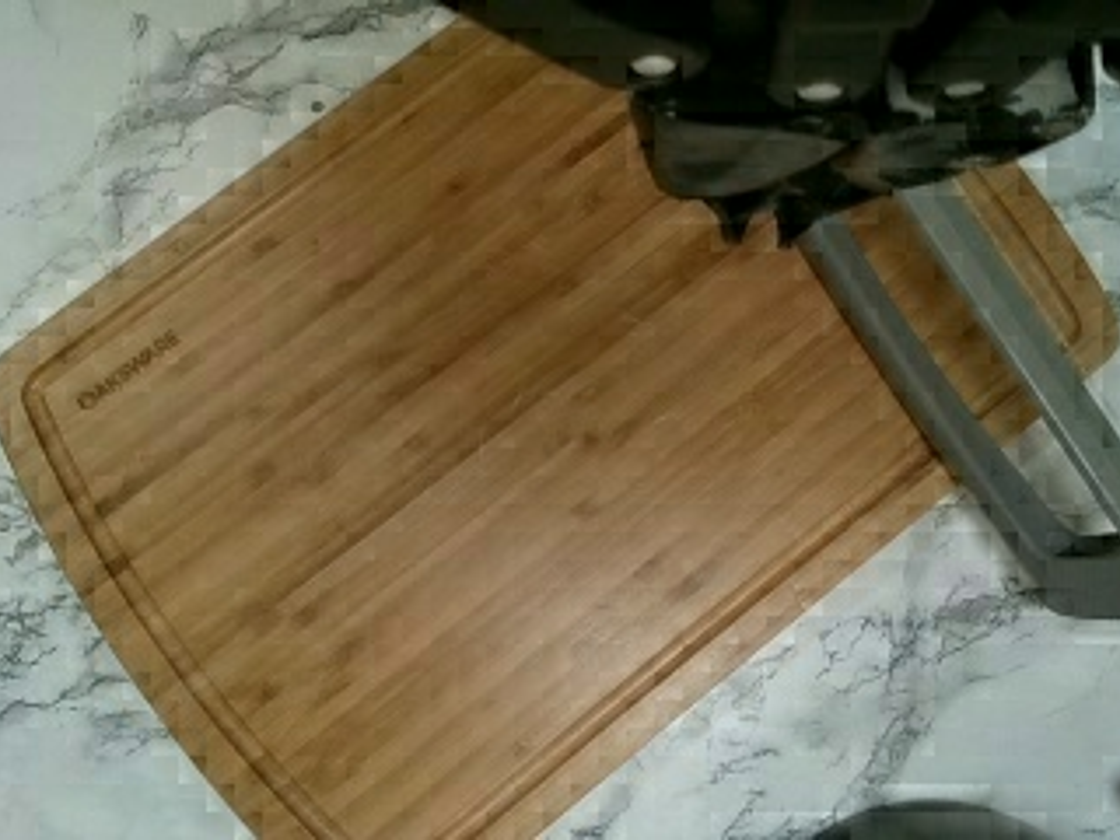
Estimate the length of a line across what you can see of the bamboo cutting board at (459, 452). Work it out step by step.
True size ≈ 30.3 cm
Opposite edges: (146, 686), (732, 249)
Size in the image = √((732 − 146)² + (686 − 249)²) = 731 px
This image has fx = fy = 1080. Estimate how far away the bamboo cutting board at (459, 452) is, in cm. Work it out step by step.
Distance = focal length × true size ÷ size in the image = 1080 × 30.3 ÷ 731 = 44.8 cm
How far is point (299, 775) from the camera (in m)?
0.435
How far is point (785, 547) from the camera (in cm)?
44.1
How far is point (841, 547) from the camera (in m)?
0.441
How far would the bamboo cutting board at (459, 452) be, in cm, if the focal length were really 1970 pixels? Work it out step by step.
Distance = focal length × true size ÷ size in the image = 1970 × 30.3 ÷ 731 = 81.7 cm
